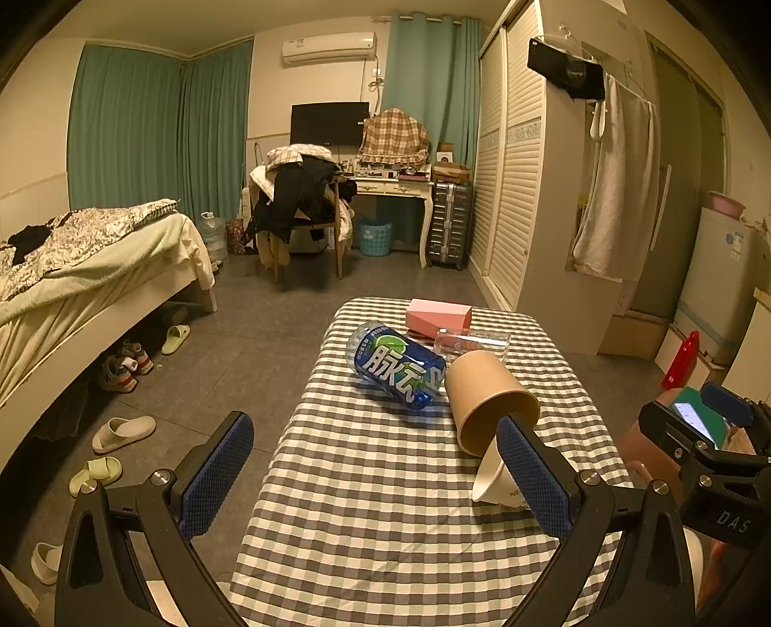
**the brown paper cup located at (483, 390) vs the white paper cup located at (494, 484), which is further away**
The brown paper cup

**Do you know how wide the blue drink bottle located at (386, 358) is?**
62 millimeters

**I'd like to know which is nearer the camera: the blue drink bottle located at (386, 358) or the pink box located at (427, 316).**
The blue drink bottle

